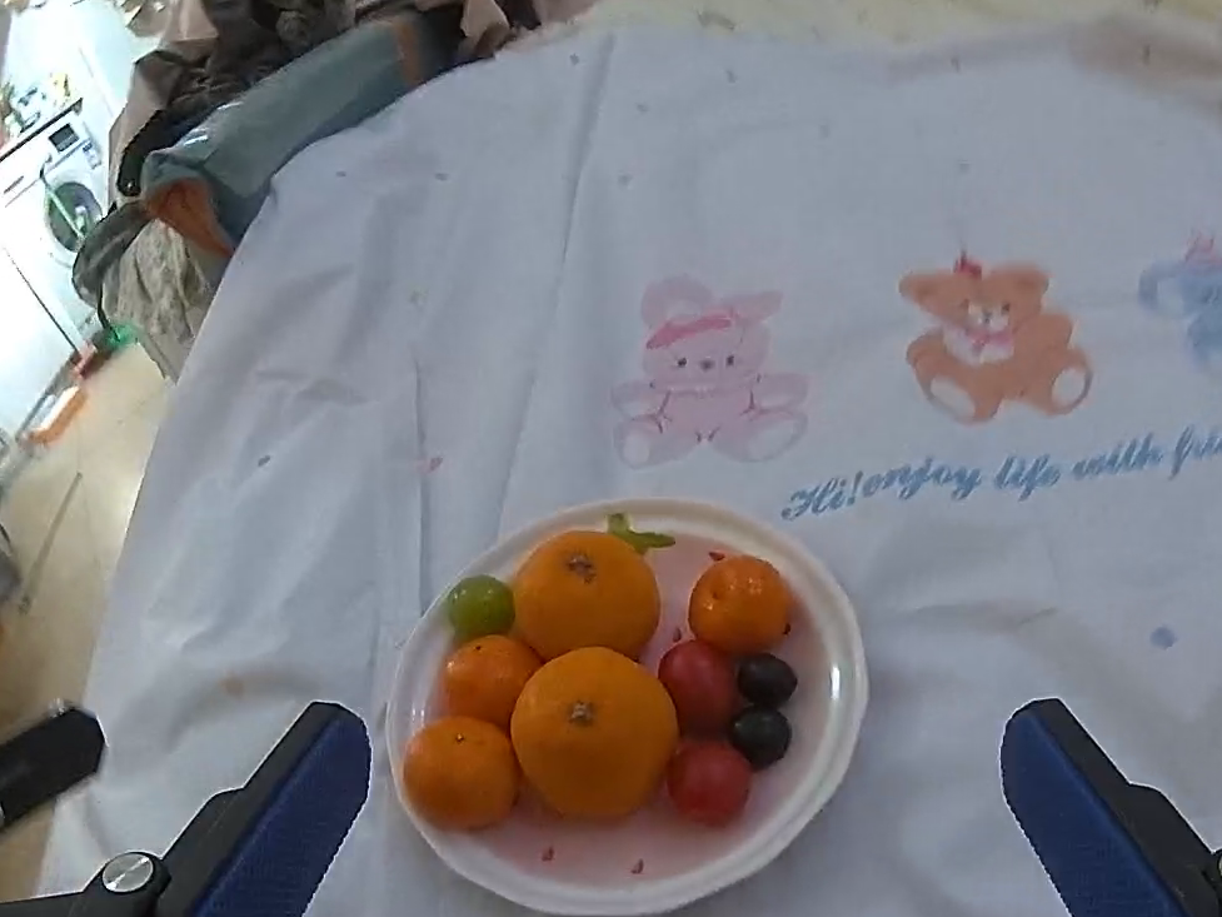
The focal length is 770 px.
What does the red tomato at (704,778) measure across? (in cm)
3.1 cm
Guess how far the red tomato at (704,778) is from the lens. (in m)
0.269 m
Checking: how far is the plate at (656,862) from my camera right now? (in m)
0.259 m
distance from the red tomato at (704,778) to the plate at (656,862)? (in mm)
37 mm
